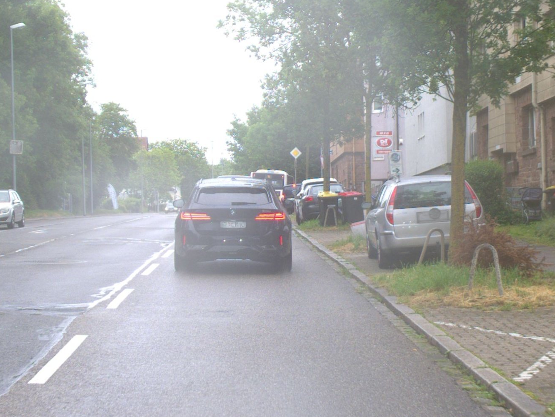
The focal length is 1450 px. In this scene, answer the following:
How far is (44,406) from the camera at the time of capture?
9469 millimetres

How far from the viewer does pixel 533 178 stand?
4026 centimetres

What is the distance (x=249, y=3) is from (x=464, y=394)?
38885 millimetres

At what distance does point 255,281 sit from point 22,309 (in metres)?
5.98

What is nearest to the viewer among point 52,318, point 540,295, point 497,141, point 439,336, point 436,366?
point 436,366

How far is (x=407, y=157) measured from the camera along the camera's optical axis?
2855 inches

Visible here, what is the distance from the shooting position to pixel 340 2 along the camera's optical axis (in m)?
29.8

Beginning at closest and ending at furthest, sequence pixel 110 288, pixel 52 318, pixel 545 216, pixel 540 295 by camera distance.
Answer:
pixel 52 318, pixel 540 295, pixel 110 288, pixel 545 216

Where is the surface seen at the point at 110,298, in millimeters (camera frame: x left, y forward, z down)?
(2079, 17995, 1113)

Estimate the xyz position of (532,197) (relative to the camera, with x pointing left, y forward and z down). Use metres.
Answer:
(-6.41, 36.43, -0.28)

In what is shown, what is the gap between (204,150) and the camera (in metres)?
22.1

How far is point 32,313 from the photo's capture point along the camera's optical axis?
15847 mm

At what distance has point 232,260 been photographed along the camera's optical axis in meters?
22.1

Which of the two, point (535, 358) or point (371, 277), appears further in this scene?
point (371, 277)

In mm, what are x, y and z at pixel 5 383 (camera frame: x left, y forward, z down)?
(1991, 10578, 1275)

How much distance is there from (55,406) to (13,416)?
0.38m

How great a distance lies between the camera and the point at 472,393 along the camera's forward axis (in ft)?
33.6

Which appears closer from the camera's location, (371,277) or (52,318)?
(52,318)

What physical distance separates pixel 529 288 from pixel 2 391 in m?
8.20

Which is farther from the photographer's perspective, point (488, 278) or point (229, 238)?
point (229, 238)

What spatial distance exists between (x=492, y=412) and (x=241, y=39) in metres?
39.1

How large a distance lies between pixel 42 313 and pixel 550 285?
624 centimetres

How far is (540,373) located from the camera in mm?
11052
